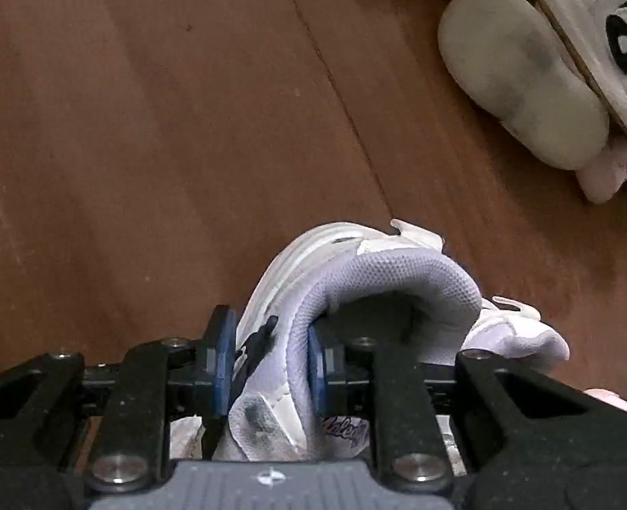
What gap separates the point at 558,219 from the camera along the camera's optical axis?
33.4 cm

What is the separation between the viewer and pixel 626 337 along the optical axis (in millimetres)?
383

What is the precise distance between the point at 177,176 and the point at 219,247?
3.5 cm

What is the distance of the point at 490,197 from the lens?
0.977 ft

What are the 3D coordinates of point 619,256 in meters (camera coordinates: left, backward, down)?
(-0.258, -0.380, 0.008)

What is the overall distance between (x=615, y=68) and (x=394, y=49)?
0.143 m

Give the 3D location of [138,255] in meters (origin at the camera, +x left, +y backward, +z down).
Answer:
(0.069, -0.197, 0.001)

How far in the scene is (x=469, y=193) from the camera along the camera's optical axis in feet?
0.945

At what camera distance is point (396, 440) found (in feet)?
0.232

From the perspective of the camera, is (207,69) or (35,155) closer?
(35,155)

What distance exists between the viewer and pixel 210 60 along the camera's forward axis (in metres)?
0.215

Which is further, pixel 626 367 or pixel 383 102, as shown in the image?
pixel 626 367

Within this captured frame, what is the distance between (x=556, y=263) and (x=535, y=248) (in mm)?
28

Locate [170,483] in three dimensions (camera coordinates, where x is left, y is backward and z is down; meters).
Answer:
(0.018, -0.060, 0.030)

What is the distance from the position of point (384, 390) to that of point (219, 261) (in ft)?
0.456

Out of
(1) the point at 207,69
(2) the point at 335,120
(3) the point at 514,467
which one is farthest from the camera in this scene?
(2) the point at 335,120

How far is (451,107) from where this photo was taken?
11.29 inches

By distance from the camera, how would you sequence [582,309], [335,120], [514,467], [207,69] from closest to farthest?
[514,467]
[207,69]
[335,120]
[582,309]

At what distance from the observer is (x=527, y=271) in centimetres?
31.2

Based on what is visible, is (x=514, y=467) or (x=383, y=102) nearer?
(x=514, y=467)

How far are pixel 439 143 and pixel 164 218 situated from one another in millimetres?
159

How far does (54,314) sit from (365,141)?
0.167 metres

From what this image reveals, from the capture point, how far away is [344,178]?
246 mm
